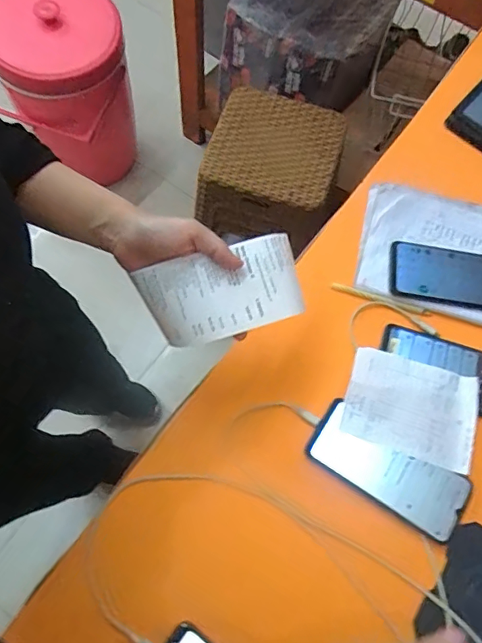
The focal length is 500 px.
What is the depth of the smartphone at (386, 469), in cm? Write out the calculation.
Edge pixels: (316, 426), (460, 516)
True size parallel to the image plane ~ 17.9 cm
Size in the image = sqrt((460 - 316)**2 + (516 - 426)**2) = 170 px
Distance = focal length * true size / size in the image = 500 * 17.9 / 170 = 52.6 cm
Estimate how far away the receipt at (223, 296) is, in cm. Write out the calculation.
Edge pixels: (148, 310), (296, 272)
True size parallel to the image plane ~ 14.1 cm
Size in the image = sqrt((296 - 148)**2 + (310 - 272)**2) = 153 px
Distance = focal length * true size / size in the image = 500 * 14.1 / 153 = 46.1 cm
